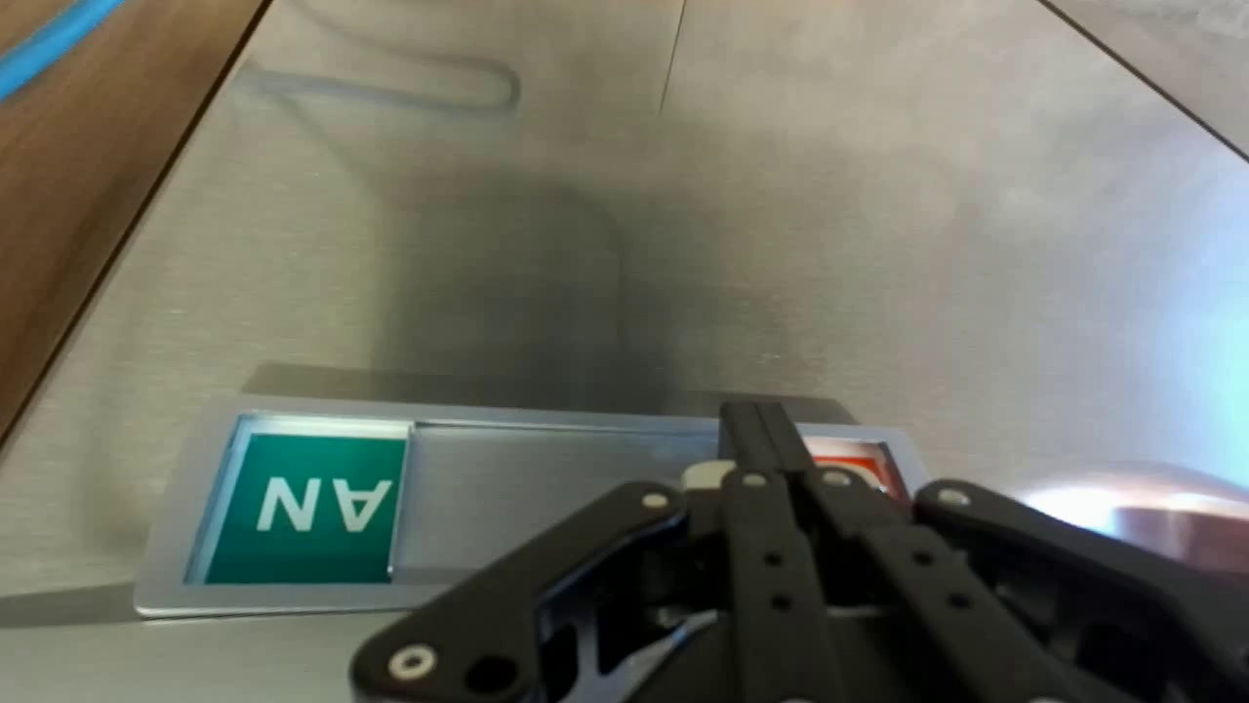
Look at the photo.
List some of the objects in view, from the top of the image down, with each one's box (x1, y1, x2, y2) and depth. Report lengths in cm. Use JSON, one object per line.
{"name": "shiny metal object", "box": [0, 0, 1249, 596], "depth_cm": 30.9}
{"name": "shiny metal object", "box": [133, 395, 931, 617], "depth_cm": 16.2}

